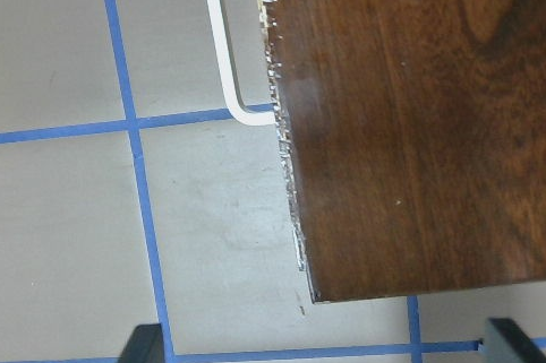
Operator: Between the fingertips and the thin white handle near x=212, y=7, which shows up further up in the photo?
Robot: the thin white handle near x=212, y=7
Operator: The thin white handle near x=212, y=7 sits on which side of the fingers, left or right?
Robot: left
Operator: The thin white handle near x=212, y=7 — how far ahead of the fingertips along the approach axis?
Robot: around 31.8 cm
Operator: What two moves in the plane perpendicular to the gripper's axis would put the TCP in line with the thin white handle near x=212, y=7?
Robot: left 7.4 cm, then up 14.3 cm
